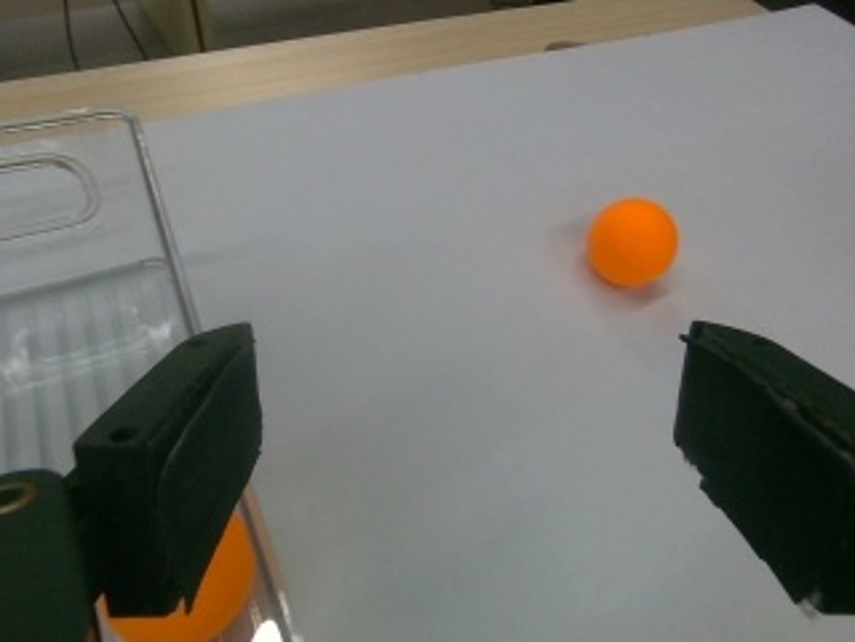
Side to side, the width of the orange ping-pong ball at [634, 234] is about 37 millimeters.
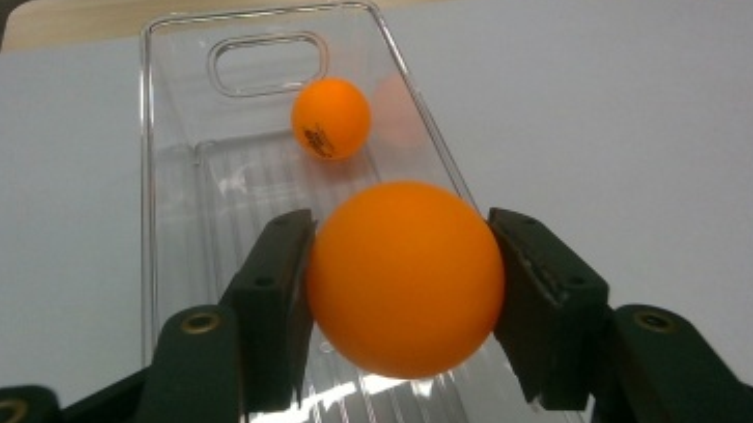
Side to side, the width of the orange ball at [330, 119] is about 38 millimeters.
